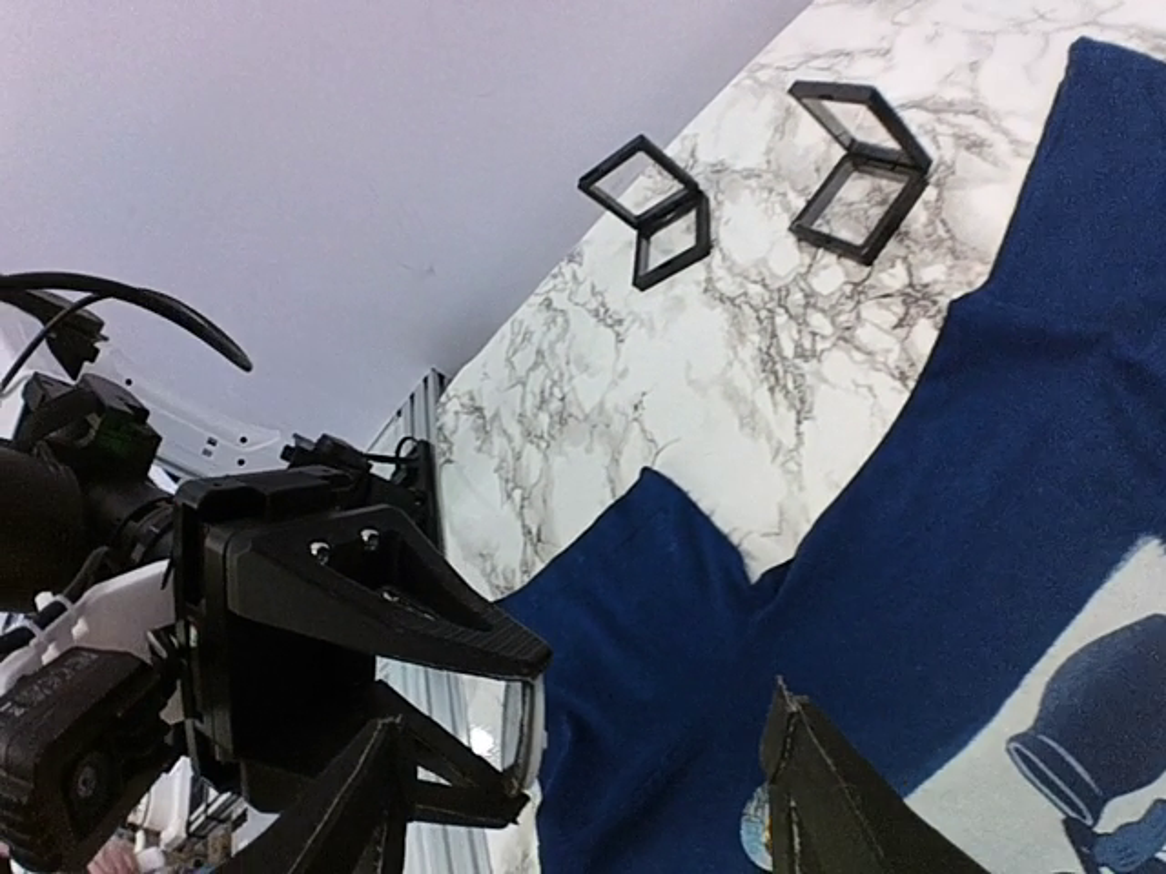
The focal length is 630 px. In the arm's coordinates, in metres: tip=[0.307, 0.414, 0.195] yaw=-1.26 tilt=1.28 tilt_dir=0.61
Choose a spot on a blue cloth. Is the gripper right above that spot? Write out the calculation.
Blue cloth: pixel (1013, 481)
Spot straight below the gripper: (901, 780)
Error right in the image ≈ 0.080 m
Error up in the image ≈ 0.097 m
Image right, in the arm's axes = (cos(yaw), sin(yaw)) = (cos(-1.26), sin(-1.26)) = (0.306, -0.952)
Image up, in the arm's axes = (-sin(yaw), cos(yaw)) = (0.952, 0.306)
Move = error right × image right + error up × image up = 0.080 × (0.306, -0.952) + 0.097 × (0.952, 0.306) = (0.117, -0.046) m
New position = tip + move = (0.307, 0.414) + (0.117, -0.046) = (0.424, 0.368) m
Distance to move = √(0.117² + (-0.046)²) = 0.126 m
Lined up (within 0.02 m)? 0.126 ≥ 0.02, so no
